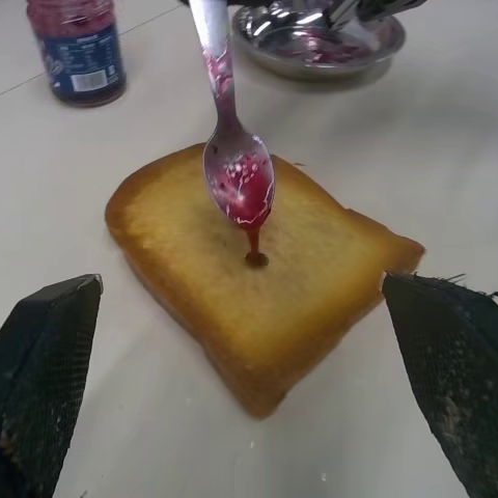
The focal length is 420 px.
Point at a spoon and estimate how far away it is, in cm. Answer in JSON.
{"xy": [238, 168], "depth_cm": 15.9}
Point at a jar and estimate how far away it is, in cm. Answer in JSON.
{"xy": [75, 30], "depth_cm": 26.2}
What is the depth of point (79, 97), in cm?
29.7
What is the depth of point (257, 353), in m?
0.16
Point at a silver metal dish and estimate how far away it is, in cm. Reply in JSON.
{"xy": [286, 36], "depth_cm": 36.3}
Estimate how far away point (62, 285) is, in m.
0.09
